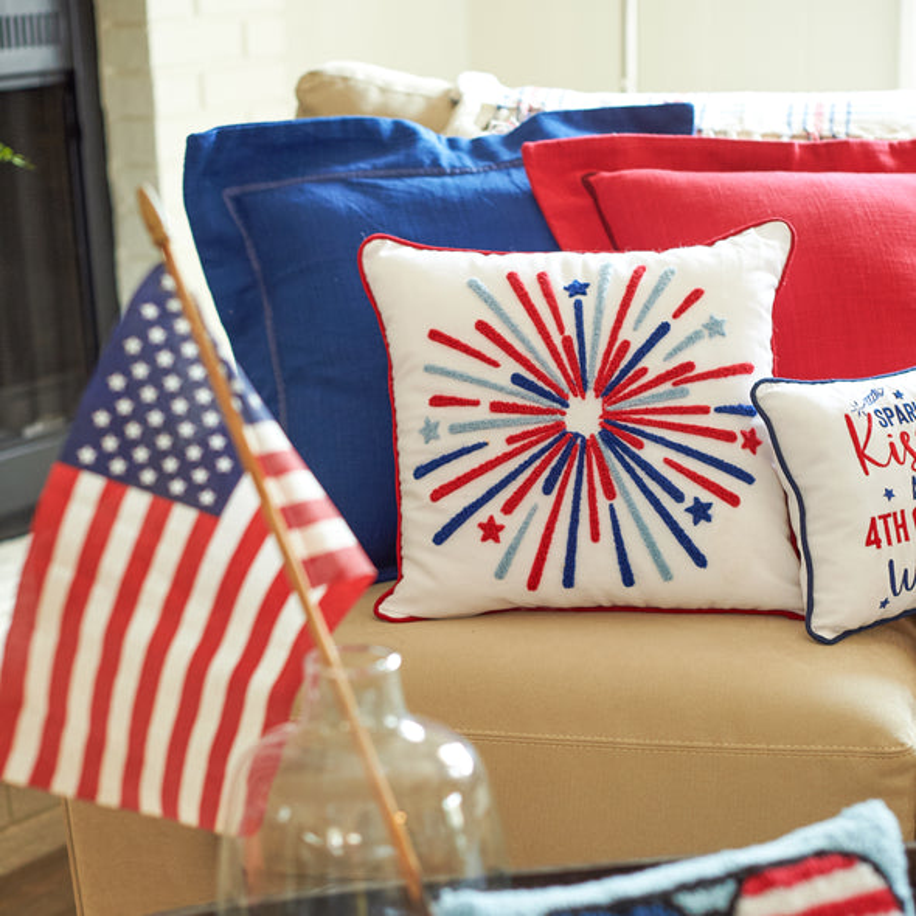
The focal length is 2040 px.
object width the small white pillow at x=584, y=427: 0.44 m.
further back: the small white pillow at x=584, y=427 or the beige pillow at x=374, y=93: The beige pillow.
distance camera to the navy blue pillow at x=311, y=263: 2.35 m.
